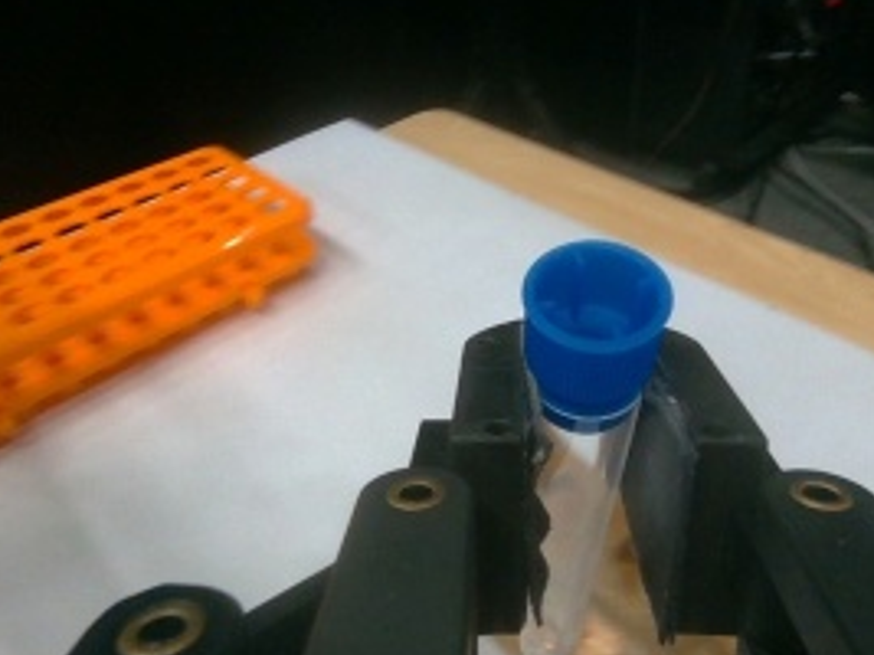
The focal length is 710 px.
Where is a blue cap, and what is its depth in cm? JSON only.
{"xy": [597, 289], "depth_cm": 7.1}
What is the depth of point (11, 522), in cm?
30.6
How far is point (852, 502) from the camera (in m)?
0.066
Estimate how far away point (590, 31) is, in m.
1.536
